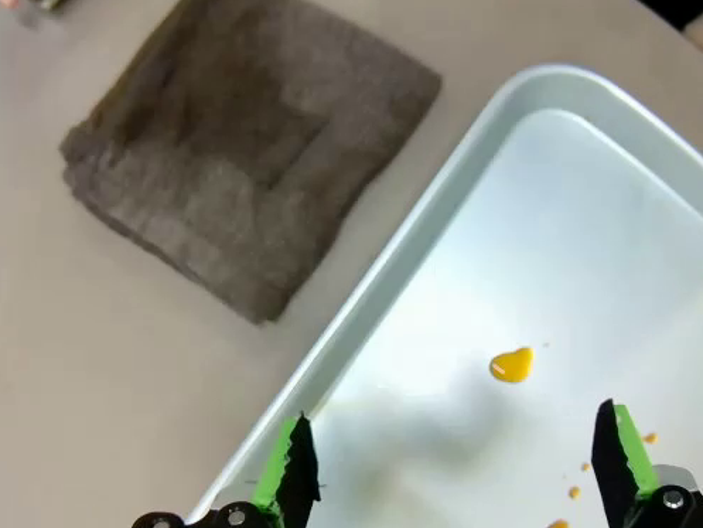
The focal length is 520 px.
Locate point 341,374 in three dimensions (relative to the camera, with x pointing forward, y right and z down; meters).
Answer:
(0.240, -0.005, 0.052)

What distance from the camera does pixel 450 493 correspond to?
230 millimetres

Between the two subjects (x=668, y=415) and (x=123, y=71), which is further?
(x=123, y=71)

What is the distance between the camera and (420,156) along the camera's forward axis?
0.259 metres

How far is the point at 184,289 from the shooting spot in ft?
0.820

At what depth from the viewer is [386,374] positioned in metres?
0.240

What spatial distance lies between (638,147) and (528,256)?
0.306 ft

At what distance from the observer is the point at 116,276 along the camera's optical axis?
0.826 feet

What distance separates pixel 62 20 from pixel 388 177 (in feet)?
0.811

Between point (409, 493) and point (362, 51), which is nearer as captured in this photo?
point (409, 493)

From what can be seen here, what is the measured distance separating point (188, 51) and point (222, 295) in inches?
5.53

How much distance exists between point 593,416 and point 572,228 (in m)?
0.097

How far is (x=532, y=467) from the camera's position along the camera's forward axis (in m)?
0.230

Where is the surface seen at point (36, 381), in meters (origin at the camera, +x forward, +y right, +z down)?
(0.242, -0.173, 0.064)

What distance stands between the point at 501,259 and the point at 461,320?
0.037 m

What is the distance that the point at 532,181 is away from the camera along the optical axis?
0.841 feet

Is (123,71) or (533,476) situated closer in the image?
(533,476)

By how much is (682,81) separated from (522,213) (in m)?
0.153

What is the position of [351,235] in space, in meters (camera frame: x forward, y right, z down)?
(0.253, 0.000, -0.014)

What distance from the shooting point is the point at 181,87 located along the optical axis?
0.858 feet

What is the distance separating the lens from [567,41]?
0.892ft
